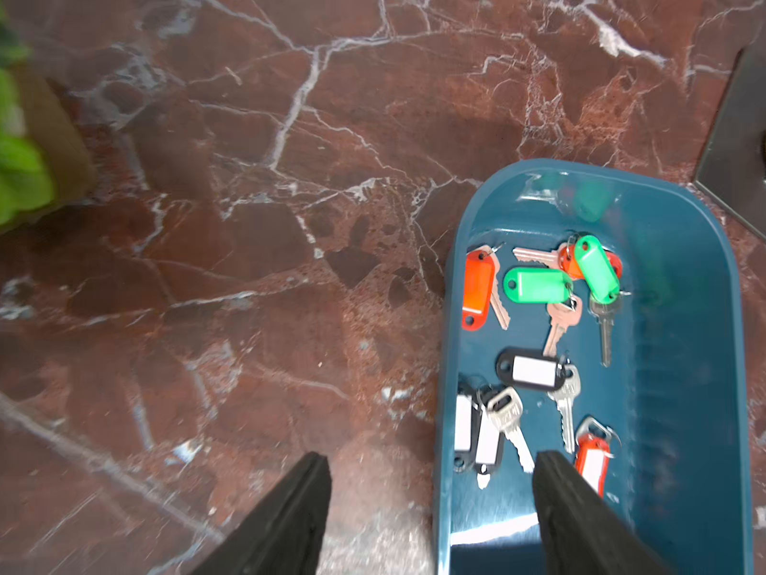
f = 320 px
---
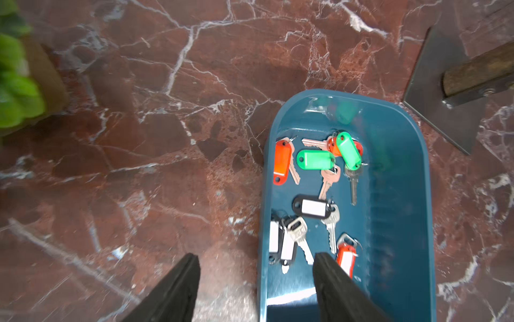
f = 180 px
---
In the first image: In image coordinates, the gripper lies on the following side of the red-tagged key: left.
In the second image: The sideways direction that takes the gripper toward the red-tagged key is right.
